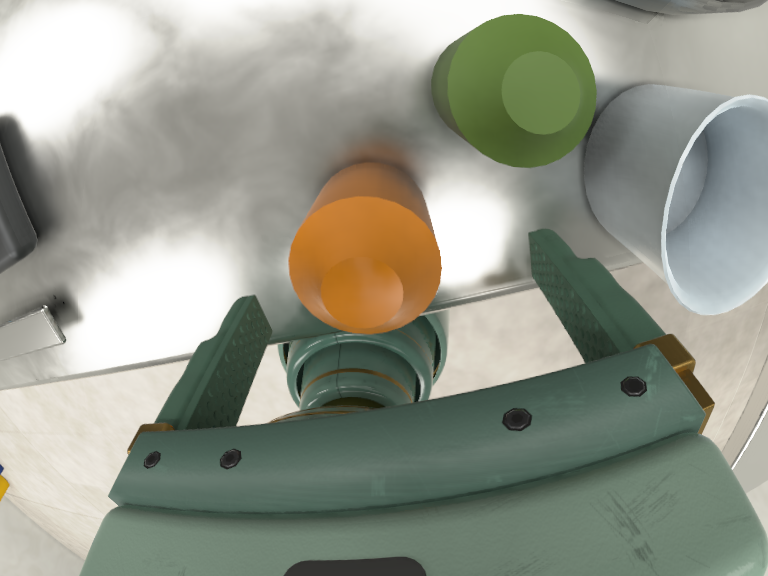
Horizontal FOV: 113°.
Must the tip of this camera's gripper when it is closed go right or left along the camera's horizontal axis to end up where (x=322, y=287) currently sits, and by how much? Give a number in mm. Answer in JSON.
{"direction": "left", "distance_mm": 27}

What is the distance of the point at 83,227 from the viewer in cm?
23.2

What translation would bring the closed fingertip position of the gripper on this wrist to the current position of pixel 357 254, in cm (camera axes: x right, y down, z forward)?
(-1.3, -1.1, -0.7)

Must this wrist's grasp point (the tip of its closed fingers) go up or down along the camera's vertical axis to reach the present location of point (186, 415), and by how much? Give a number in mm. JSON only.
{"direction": "down", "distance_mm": 37}

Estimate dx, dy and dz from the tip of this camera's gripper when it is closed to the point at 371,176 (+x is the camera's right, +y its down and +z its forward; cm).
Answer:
(-0.9, -5.3, 3.1)

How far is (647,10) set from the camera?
0.15 m

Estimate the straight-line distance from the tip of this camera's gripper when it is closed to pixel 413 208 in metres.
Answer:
0.04

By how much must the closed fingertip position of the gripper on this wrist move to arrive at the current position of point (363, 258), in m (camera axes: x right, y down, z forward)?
(-0.011, -0.010, -0.008)

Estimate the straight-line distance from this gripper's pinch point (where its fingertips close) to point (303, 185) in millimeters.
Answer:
104

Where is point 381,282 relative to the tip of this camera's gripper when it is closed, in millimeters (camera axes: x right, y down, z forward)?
(-4, -1, -3)

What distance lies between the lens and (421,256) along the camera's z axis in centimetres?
16.0

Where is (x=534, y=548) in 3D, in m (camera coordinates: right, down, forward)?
(0.018, 0.031, 0.037)

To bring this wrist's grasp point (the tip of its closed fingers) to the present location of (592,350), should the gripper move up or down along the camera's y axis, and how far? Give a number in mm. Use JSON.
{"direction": "down", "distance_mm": 18}

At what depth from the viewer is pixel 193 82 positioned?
0.19m

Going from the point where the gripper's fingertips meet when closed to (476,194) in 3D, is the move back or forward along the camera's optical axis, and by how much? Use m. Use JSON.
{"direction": "forward", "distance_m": 0.070}

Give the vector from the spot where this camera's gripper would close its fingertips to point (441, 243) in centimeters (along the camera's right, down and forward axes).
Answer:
(3.2, -2.6, 8.6)

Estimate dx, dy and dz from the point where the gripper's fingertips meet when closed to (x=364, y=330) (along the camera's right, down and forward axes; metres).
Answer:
(-0.012, 0.021, 0.029)

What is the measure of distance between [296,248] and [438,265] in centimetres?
6.1

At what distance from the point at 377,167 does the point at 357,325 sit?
91 mm

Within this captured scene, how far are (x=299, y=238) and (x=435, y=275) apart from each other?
6.0cm
